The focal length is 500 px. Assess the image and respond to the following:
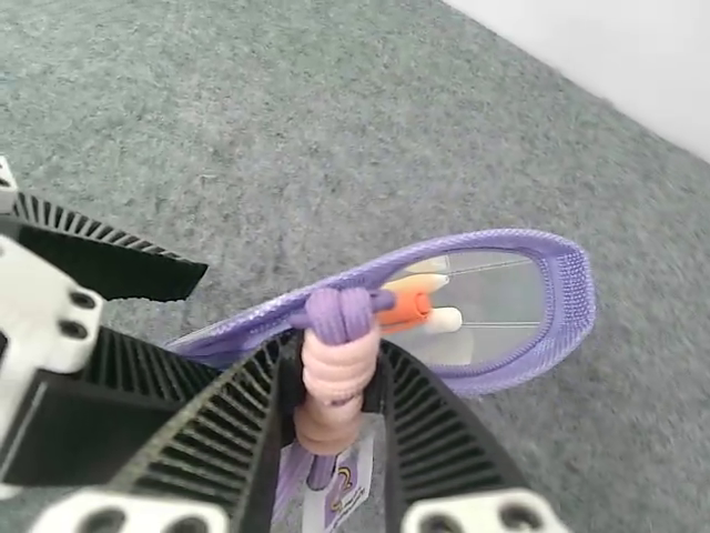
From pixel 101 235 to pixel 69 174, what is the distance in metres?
0.264

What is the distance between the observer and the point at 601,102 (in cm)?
46.5

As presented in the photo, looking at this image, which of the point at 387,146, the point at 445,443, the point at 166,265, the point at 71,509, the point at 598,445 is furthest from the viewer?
the point at 387,146

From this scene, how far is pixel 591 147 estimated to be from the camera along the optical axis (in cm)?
44.4

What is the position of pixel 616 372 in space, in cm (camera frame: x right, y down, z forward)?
(18.5, 7.8, 37.0)

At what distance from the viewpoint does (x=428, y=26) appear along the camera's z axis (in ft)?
1.523

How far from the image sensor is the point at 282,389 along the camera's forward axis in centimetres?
11.9

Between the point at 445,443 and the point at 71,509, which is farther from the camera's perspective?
the point at 445,443

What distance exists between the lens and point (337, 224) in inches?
14.84

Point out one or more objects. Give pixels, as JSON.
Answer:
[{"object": "purple knotted cord", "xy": [338, 312]}]

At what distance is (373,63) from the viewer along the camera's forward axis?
17.23 inches

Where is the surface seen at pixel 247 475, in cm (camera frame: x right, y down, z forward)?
(-2.0, 3.6, 8.6)

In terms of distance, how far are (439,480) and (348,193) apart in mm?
318

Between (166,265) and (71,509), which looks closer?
(71,509)

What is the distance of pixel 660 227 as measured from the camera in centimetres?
42.3

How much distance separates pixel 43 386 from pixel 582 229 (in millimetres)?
400

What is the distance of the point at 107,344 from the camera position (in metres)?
0.116

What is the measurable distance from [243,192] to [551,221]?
0.246 m
